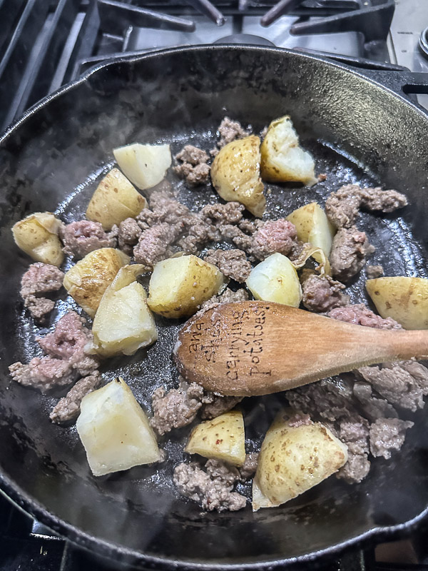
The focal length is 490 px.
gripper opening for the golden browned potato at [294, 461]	0.039 metres
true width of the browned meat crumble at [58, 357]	0.032 metres
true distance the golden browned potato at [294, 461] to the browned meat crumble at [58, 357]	0.157 metres
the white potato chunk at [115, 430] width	0.039 metres
